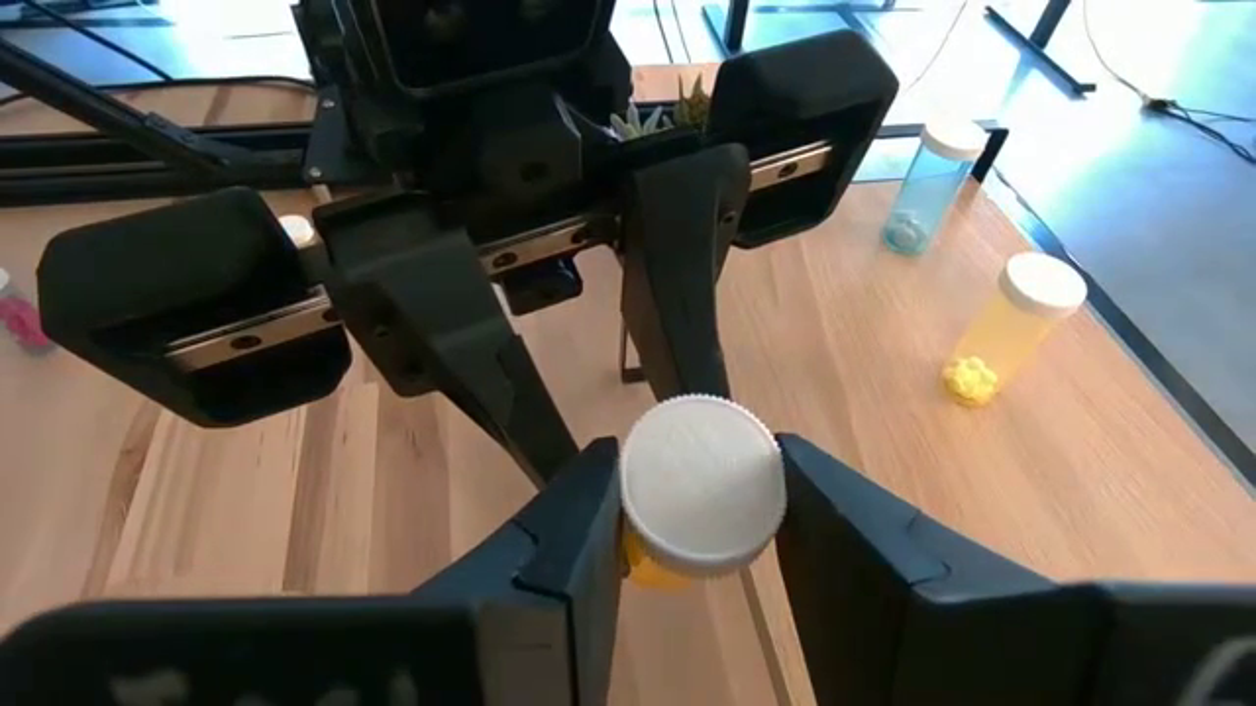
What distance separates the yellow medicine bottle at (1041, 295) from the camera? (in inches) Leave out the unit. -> 8.5
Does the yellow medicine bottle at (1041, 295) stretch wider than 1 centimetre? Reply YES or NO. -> YES
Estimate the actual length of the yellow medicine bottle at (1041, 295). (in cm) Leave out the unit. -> 6.3
